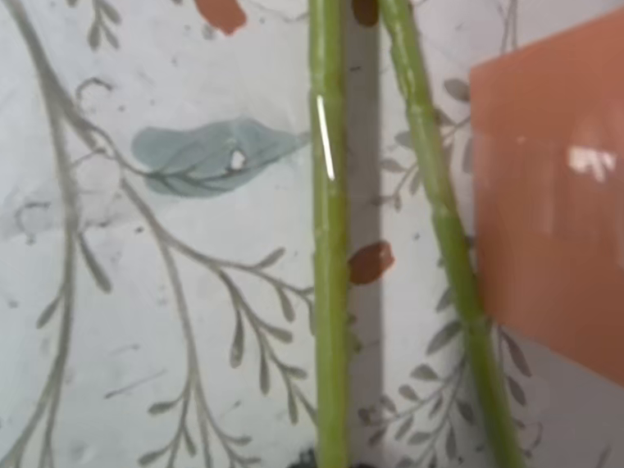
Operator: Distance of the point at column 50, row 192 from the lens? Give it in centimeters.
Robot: Estimated at 9.0 centimeters.
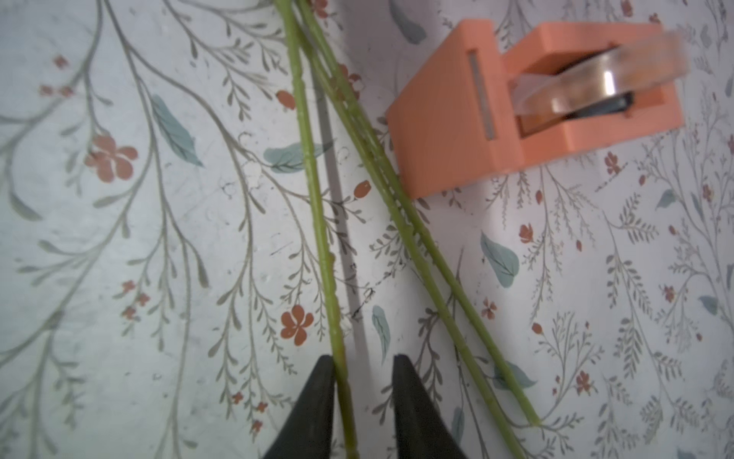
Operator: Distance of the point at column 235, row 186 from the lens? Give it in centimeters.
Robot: Estimated at 10.4 centimeters.
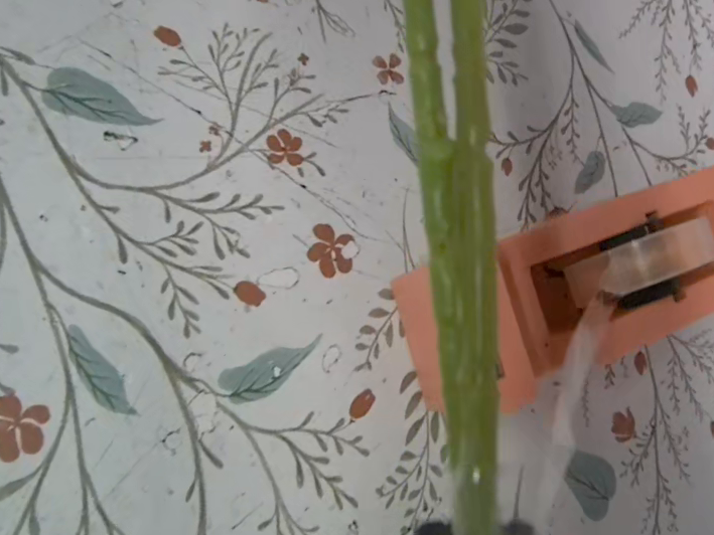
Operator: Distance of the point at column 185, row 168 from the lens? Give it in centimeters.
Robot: Estimated at 22.8 centimeters.
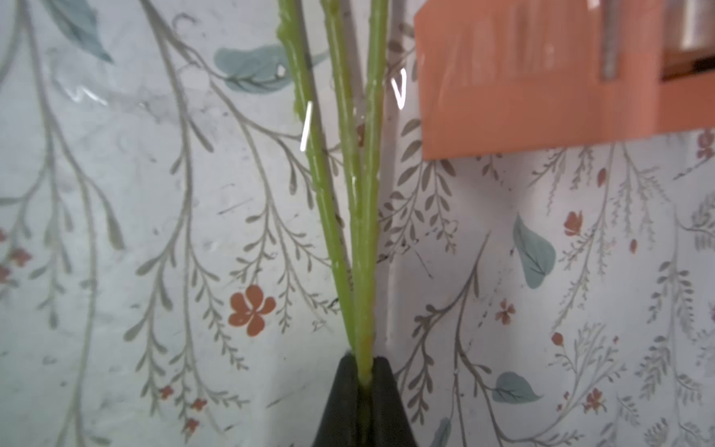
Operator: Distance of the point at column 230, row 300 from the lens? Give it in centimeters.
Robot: Estimated at 8.4 centimeters.
